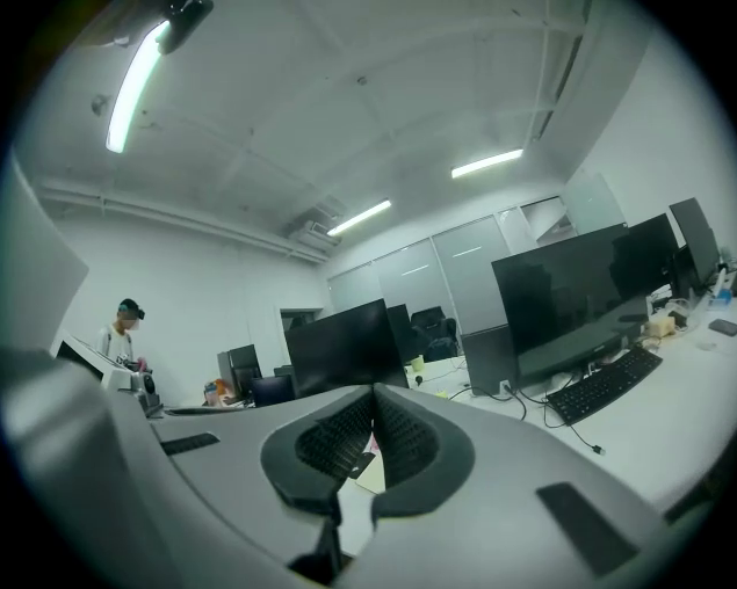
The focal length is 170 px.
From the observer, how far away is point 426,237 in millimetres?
3257

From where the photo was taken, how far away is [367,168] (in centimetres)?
278.1

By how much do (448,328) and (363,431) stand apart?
1823 millimetres

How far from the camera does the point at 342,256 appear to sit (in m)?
4.052

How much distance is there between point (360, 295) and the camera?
3.796m

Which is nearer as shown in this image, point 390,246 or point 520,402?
point 520,402

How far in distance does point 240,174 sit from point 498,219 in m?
4.433

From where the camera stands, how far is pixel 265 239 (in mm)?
2770

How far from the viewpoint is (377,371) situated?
2.082 feet

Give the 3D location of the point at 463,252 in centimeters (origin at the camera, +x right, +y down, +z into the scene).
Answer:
(175.0, -78.5, 296.7)

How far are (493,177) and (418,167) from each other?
61.00 inches

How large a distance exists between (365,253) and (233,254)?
2575 mm

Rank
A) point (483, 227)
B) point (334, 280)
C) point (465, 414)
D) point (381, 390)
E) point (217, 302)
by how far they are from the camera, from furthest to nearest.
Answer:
point (334, 280)
point (483, 227)
point (217, 302)
point (381, 390)
point (465, 414)

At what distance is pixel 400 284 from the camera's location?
11.264ft

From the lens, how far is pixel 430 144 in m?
2.461

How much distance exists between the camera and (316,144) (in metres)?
2.081

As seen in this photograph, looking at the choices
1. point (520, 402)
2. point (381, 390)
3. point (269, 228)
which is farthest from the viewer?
point (269, 228)

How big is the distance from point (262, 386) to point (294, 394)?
22.4 cm

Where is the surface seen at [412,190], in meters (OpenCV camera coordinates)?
(0.934, -2.218, 3.384)

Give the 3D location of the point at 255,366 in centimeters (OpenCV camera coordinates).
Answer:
(-113.6, 72.8, 152.7)

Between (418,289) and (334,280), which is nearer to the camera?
(418,289)

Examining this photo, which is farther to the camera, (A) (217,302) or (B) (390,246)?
(B) (390,246)

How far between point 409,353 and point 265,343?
2509 millimetres
